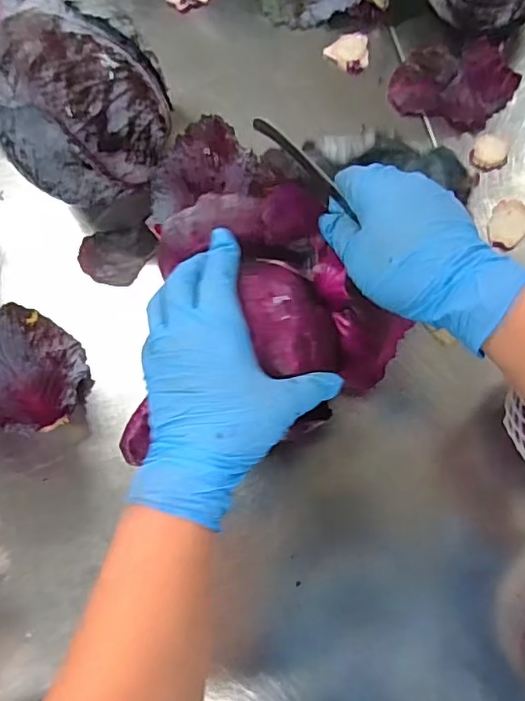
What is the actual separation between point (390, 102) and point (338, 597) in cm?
60.0

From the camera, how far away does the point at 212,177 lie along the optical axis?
0.534m

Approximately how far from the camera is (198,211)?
1.278ft

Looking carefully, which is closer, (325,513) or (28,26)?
(28,26)

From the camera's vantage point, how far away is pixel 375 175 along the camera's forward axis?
1.160ft

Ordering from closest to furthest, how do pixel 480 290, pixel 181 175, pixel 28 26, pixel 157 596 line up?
pixel 157 596 → pixel 480 290 → pixel 28 26 → pixel 181 175

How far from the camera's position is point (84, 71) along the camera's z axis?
16.65 inches

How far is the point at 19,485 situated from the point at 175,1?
49.8cm

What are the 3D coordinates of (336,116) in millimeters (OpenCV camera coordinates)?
(73, -220, 550)

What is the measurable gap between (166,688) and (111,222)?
1.424 ft

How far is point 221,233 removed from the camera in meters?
0.373

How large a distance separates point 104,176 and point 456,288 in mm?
299

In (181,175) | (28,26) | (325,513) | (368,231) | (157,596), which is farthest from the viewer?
(325,513)

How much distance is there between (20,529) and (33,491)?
36 mm

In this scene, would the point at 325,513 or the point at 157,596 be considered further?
the point at 325,513

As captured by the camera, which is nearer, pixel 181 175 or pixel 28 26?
pixel 28 26

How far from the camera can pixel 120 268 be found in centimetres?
51.8

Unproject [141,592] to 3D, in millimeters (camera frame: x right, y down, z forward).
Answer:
(-64, 129, 271)

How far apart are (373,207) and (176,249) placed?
0.465 ft

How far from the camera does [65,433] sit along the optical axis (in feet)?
1.565

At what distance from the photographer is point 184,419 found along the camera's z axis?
31.7 cm

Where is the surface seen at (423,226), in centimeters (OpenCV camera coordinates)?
(9.9, -7.3, 33.3)

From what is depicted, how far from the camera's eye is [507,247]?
1.595ft
